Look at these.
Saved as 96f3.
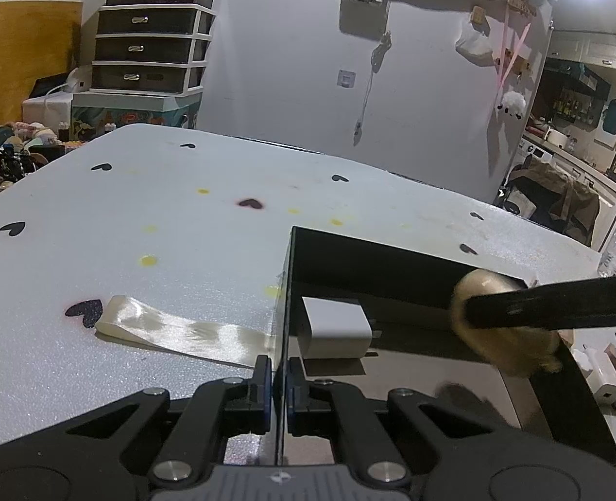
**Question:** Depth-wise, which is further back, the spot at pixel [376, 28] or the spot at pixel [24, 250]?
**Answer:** The spot at pixel [376, 28]

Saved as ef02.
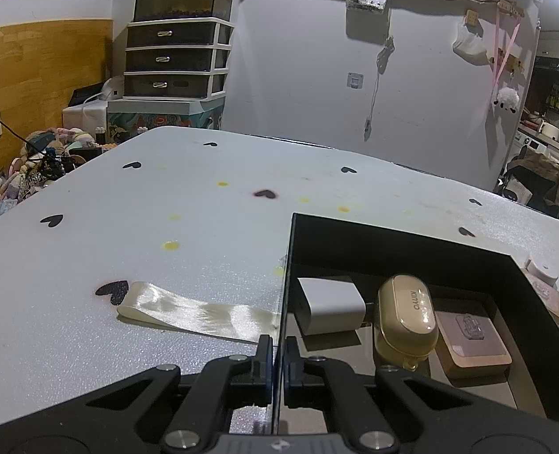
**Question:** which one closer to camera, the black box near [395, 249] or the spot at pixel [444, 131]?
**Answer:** The black box near [395, 249]

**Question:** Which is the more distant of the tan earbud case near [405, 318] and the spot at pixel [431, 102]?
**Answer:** The spot at pixel [431, 102]

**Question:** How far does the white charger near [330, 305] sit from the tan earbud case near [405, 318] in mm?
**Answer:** 50 millimetres

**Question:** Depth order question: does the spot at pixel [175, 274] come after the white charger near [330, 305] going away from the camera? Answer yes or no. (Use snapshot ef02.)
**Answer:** Yes

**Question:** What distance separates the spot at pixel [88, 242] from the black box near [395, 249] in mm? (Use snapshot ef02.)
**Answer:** 276 millimetres

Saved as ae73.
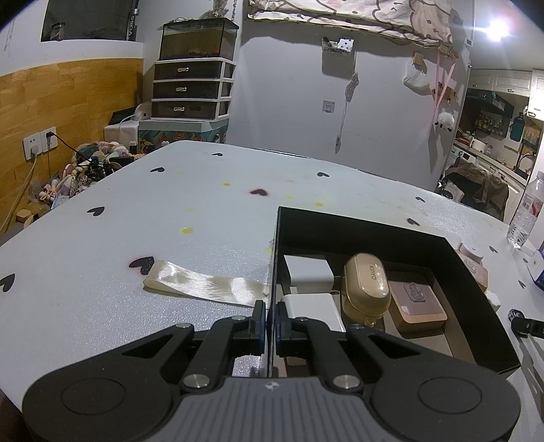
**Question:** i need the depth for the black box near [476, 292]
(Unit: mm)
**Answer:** 175 millimetres

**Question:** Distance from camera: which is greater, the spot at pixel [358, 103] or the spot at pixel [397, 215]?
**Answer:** The spot at pixel [358, 103]

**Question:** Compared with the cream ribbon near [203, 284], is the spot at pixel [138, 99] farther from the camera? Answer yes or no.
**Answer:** Yes

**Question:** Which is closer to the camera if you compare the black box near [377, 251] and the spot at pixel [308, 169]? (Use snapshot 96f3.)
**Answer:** The black box near [377, 251]

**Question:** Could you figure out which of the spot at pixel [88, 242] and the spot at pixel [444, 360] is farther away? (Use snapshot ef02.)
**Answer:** The spot at pixel [88, 242]

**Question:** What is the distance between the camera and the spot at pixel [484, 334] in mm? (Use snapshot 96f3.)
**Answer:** 192 millimetres

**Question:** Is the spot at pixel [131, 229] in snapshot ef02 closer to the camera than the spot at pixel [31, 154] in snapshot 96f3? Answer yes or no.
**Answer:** Yes

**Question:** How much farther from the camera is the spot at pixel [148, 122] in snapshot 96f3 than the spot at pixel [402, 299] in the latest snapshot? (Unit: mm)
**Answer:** 659 millimetres

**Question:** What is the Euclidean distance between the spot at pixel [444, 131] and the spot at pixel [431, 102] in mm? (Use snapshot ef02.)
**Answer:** 119 millimetres

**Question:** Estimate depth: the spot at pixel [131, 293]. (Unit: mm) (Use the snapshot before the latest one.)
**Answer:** 224 millimetres

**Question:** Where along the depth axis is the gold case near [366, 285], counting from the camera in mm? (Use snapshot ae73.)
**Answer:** 201 millimetres

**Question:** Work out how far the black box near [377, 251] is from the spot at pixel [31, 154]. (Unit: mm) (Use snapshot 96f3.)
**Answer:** 878 millimetres

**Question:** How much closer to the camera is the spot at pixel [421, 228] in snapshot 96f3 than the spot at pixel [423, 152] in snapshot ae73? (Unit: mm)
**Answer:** 548 millimetres

